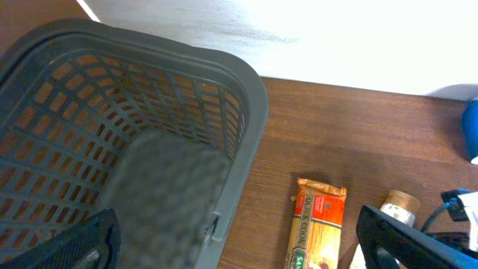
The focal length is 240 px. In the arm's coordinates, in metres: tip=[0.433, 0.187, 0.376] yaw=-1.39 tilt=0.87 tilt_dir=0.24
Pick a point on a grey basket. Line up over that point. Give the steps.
Grey basket: at (133, 108)
Where the gripper would land: (252, 236)
Gap right in the image ≈ -0.213 m
Gap up in the image ≈ 0.210 m
Image right, in the arm's axes = (cos(yaw), sin(yaw)) = (cos(-1.39), sin(-1.39)) = (0.180, -0.984)
Image up, in the arm's axes = (-sin(yaw), cos(yaw)) = (0.984, 0.180)
Move = gap right * image right + gap up * image up = -0.213 * (0.180, -0.984) + 0.210 * (0.984, 0.180) = (0.168, 0.247) m
Target = tip + move = (0.433, 0.187) + (0.168, 0.247) = (0.601, 0.434) m
Distance to move = sqrt(0.168^2 + 0.247^2) = 0.299 m
Lined up before moving (within 0.02 m)? 0.299 >= 0.02, so no
